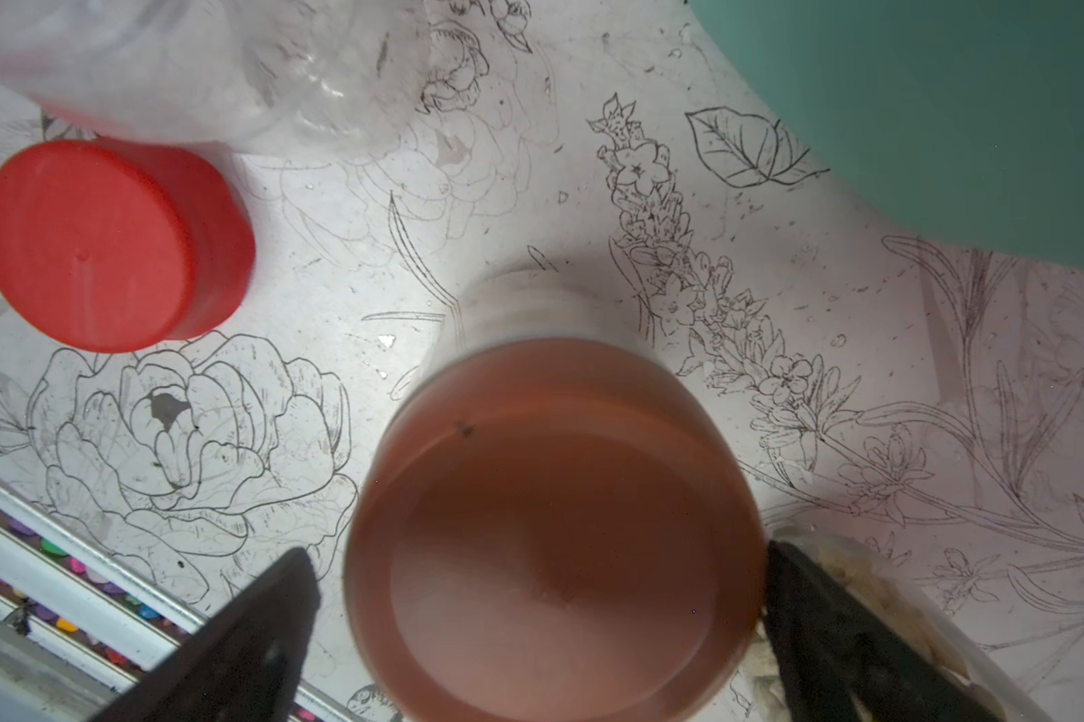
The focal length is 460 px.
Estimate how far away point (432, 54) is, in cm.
16.7
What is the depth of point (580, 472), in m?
0.08
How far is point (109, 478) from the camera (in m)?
0.20
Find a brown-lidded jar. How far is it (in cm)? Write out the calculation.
Location: (554, 537)
Edges: (357, 503), (754, 503)
Span in pixels = 754 − 357 = 397 px
Real span ≈ 7.2 cm
Distance = focal length × real span ÷ span in pixels = 460 × 7.2 ÷ 397 = 8.3 cm
